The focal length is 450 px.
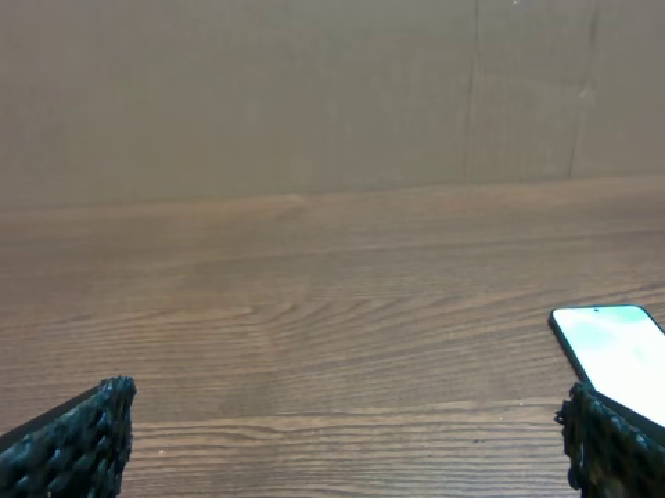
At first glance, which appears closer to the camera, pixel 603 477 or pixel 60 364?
pixel 603 477

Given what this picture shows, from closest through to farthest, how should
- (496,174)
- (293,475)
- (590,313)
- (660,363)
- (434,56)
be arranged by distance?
(293,475)
(660,363)
(590,313)
(434,56)
(496,174)

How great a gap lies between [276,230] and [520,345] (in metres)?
0.30

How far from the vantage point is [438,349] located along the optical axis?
1.118 feet

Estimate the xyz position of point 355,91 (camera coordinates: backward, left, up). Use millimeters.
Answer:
(-561, -29, 196)

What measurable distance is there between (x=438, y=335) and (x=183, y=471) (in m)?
0.20

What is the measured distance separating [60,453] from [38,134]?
0.64 m

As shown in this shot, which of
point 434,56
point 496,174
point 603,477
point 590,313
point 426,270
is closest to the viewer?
point 603,477

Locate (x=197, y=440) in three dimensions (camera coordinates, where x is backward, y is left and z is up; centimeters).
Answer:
(-28.9, 8.5, -12.2)

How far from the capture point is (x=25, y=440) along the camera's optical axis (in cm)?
7.0

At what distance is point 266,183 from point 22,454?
565 mm

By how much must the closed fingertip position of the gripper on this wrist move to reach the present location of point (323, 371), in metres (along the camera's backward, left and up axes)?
(-0.236, 0.011, -0.056)

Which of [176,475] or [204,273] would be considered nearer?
[176,475]

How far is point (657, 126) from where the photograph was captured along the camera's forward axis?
57.0 cm

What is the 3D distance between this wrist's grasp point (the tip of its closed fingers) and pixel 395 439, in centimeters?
20.3

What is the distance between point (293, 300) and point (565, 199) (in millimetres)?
368

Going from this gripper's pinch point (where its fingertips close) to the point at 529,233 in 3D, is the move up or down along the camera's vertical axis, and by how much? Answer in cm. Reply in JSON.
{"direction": "up", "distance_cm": 5.1}

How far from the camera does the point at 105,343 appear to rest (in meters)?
0.38

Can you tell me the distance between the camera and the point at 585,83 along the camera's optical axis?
0.55m

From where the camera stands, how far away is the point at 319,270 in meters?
0.45

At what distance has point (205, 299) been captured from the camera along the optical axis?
1.389ft

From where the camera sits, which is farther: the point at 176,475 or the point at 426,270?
the point at 426,270

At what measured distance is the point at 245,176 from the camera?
0.61 metres

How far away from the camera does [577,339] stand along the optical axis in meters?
0.33

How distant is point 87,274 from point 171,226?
114 millimetres

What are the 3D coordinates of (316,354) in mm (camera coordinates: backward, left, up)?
(-347, 12, -81)

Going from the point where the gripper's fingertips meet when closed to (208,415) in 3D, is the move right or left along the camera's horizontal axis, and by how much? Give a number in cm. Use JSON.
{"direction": "left", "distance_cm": 8.7}
